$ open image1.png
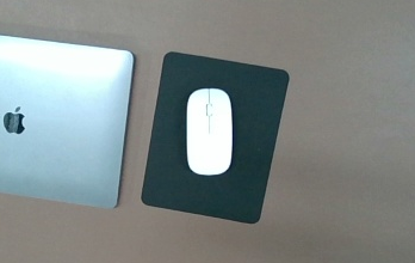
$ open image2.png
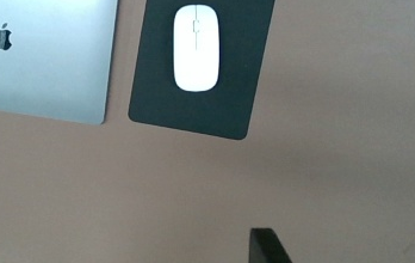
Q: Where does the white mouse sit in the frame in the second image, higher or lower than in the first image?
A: Higher
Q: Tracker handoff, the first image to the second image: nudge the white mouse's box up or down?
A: Up
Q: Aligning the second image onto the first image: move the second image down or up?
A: Down
